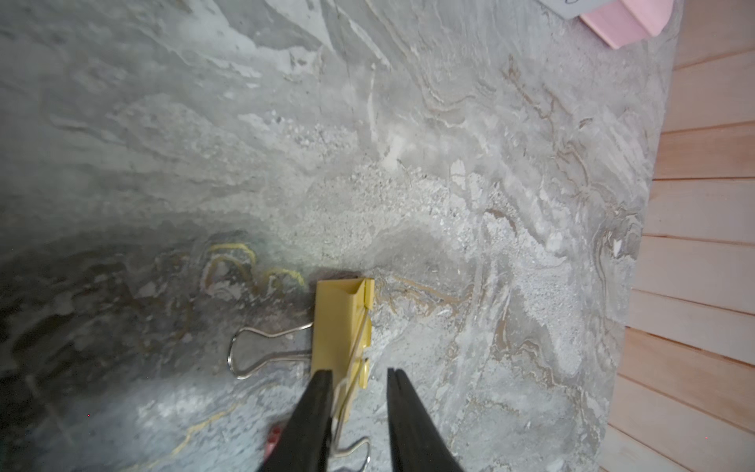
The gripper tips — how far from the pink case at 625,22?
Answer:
280 mm.
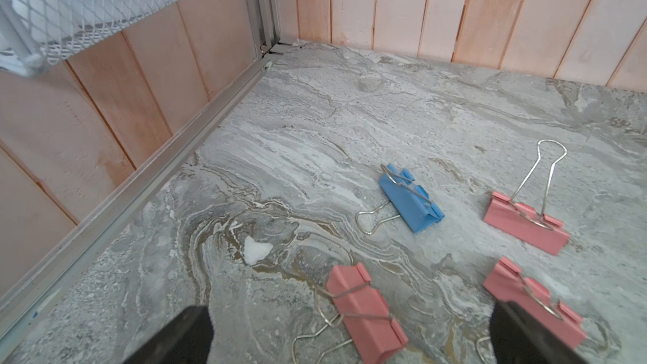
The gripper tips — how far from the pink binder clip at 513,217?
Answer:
166 mm.
